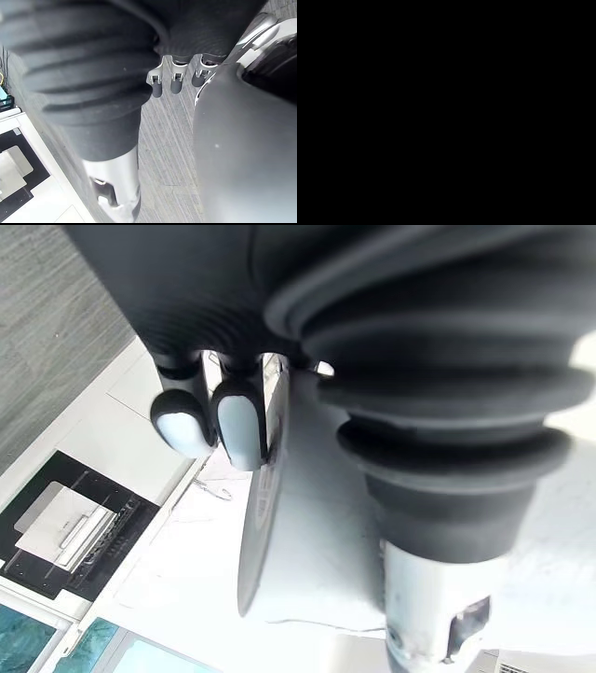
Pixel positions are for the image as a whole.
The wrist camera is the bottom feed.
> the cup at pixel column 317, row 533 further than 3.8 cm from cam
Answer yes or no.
Yes
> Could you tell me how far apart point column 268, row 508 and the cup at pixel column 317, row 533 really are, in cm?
Close to 2 cm.
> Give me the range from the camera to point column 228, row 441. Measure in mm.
Point column 228, row 441 sits about 106 mm away.
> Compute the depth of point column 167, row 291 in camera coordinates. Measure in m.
Maybe 0.07 m.
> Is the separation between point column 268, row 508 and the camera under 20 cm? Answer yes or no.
Yes
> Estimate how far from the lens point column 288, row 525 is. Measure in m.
0.09 m, roughly.
